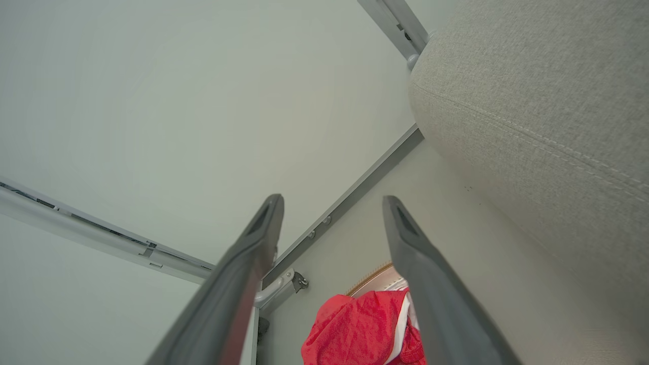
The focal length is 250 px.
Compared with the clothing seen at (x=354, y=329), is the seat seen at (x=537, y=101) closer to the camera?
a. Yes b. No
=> a
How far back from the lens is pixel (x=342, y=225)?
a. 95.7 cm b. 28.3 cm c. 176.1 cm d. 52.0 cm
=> a
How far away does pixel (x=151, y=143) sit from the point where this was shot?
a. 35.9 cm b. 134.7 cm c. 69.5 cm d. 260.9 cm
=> c
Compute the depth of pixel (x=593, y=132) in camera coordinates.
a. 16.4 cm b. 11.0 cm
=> a
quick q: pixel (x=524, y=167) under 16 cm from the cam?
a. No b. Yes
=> a
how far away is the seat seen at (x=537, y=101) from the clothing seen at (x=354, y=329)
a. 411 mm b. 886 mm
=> a
